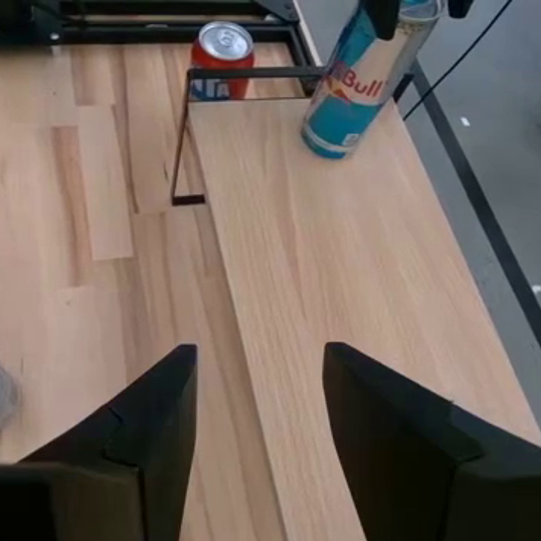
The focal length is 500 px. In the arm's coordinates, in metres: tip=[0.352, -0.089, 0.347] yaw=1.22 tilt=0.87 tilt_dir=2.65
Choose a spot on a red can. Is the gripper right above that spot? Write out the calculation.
Red can: pixel (221, 50)
Going straight down, the gripper lands at: (165, 496)
Error right in the picture: about 0.024 m
Error up in the picture: about 0.391 m
Picture right, in the arm's axes = (cos(yaw), sin(yaw)) = (cos(1.22), sin(1.22)) = (0.344, 0.939)
Picture up, in the arm's axes = (-sin(yaw), cos(yaw)) = (-0.939, 0.344)
Move = error right * picture right + error up * picture up = 0.024 * (0.344, 0.939) + 0.391 * (-0.939, 0.344) = (-0.359, 0.157) m
Goal = tip + move = (0.352, -0.089) + (-0.359, 0.157) = (-0.007, 0.068) m
Length of the move = sqrt((-0.359)^2 + 0.157^2) = 0.392 m
Lined up (within 0.02 m)? 0.392 >= 0.02, so no
